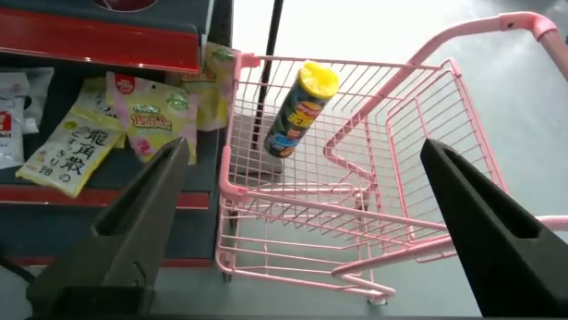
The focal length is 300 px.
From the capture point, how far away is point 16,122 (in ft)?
1.974

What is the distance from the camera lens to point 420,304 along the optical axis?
1157 mm

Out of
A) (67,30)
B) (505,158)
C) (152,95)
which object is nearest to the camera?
(67,30)

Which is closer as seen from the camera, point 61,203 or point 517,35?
point 61,203

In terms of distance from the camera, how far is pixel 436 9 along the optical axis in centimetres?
230.3

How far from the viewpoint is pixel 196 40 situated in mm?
295

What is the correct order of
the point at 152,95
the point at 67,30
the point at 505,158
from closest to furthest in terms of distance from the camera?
the point at 67,30
the point at 152,95
the point at 505,158

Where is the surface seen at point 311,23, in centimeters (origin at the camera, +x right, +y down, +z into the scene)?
(17.3, -86.1, 190.8)

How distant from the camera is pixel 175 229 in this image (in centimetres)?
96.8

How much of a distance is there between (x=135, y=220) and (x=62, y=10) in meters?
0.293

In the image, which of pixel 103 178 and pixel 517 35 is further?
pixel 517 35

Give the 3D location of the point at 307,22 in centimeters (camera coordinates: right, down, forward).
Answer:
(14.4, -86.5, 190.4)

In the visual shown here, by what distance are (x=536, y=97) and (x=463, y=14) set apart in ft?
2.795

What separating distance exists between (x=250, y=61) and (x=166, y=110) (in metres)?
0.182

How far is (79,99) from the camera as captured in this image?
26.69 inches

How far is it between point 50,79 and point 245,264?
2.554ft

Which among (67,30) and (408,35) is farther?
(408,35)

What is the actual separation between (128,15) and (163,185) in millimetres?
261

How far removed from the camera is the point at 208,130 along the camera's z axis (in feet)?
2.336

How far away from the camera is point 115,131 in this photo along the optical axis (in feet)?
2.140

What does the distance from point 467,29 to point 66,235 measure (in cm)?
116.7

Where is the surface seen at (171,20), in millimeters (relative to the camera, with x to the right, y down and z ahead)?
(-108, -134, 288)

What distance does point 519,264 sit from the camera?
0.069 meters
